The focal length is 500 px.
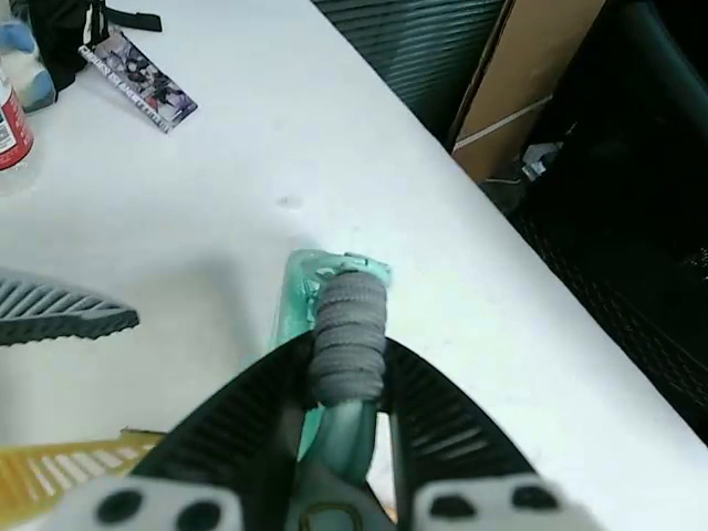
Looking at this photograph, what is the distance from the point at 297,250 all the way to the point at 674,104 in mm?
357

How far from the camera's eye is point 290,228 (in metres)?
0.463

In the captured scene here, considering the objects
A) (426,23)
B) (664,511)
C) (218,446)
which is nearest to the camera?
(218,446)

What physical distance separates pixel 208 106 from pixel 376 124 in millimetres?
181

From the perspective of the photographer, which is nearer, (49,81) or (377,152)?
(49,81)

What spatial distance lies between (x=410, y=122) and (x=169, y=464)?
1.788ft

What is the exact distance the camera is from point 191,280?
41.0 centimetres

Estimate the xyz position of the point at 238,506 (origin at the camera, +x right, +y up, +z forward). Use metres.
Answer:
(-0.020, -0.037, 0.077)

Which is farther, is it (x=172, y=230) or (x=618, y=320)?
(x=618, y=320)

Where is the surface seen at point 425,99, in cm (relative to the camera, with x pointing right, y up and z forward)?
(14.1, 39.4, 118.0)

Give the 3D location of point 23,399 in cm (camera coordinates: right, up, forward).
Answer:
(-22.9, -9.0, 33.4)

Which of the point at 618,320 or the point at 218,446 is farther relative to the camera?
the point at 618,320

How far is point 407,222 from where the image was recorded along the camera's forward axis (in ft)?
1.665

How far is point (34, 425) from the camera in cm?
32.8

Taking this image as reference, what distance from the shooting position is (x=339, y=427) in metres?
0.109

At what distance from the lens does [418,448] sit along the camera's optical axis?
9.3cm

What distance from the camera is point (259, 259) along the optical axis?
1.437 ft

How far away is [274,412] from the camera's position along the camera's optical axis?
0.334 ft

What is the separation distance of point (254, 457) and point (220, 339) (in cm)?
31.9

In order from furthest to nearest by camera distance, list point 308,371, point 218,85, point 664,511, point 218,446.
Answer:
point 218,85, point 664,511, point 308,371, point 218,446

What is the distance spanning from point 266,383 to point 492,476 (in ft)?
0.170

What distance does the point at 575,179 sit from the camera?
0.656 meters

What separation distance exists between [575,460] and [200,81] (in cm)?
51.3
